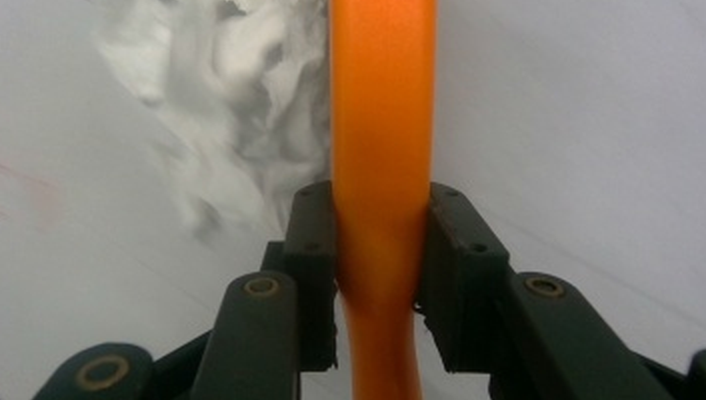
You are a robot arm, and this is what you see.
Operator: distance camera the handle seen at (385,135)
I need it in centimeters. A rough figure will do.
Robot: 9 centimeters
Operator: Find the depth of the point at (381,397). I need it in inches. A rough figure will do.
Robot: 4 inches
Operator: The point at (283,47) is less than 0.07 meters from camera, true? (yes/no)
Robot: No
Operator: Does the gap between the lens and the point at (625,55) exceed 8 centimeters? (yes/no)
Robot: Yes
